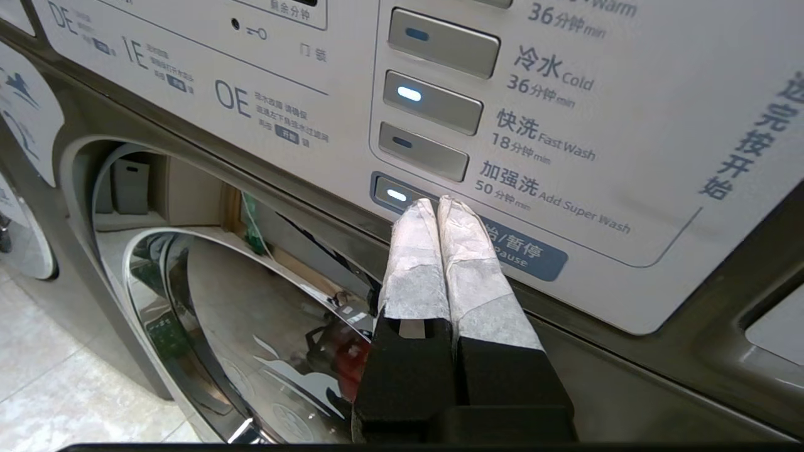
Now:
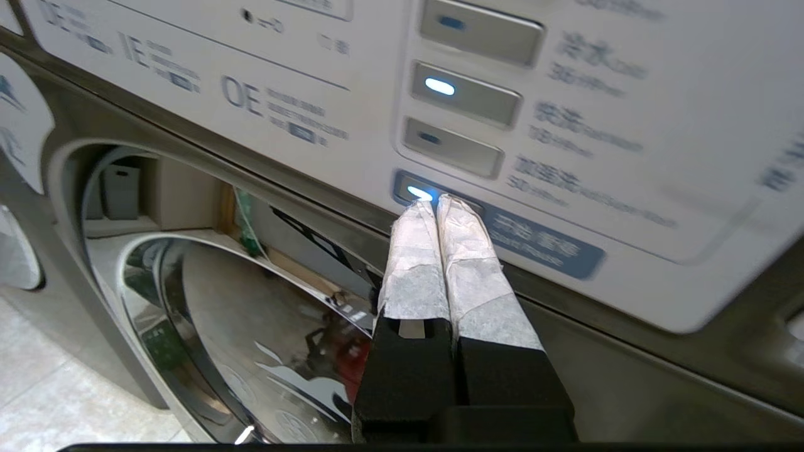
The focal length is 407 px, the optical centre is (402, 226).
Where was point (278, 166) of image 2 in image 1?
[267, 165]
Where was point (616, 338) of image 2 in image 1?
[583, 338]
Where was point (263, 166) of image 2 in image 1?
[253, 165]
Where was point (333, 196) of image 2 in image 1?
[317, 195]
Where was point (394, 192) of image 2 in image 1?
[373, 194]
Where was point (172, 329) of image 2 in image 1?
[176, 320]
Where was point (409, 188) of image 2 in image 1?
[388, 190]
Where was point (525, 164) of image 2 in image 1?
[489, 168]
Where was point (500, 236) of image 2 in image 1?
hidden
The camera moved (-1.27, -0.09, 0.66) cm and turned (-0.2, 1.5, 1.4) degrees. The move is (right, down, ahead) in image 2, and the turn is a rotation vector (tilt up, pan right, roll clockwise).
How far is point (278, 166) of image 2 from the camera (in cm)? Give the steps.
Same point in image 1: (267, 165)
Lens distortion: small
Corrected for the turn = (267, 165) rotated by (0.2, -1.5, -1.4) degrees = (254, 166)
Disparity in x = 254 − 278 = -24 px
Pixels from centre = 254 − 402 = -148 px
Depth = (focal length × move right − pixels from centre × move ahead) ÷ disparity = (407 × (-1.27) − (-148) × 0.66) ÷ (-24) = (-516.89 − (-97.68)) ÷ (-24) = -419.21 ÷ (-24) = 17.5 cm
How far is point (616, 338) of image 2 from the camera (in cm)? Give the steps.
Same point in image 1: (583, 338)
Lens distortion: small
Corrected for the turn = (583, 338) rotated by (0.2, -1.5, -1.4) degrees = (573, 331)
Disparity in x = 573 − 616 = -43 px
Pixels from centre = 573 − 402 = 171 px
Depth = (focal length × move right − pixels from centre × move ahead) ÷ disparity = (407 × (-1.27) − 171 × 0.66) ÷ (-43) = (-516.89 − 112.86) ÷ (-43) = -629.75 ÷ (-43) = 14.6 cm
